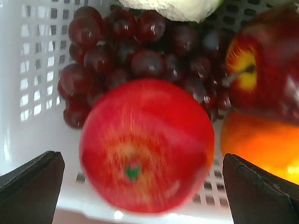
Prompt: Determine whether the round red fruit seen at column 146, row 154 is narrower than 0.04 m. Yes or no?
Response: no

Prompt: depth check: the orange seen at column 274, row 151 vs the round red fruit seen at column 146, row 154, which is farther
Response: orange

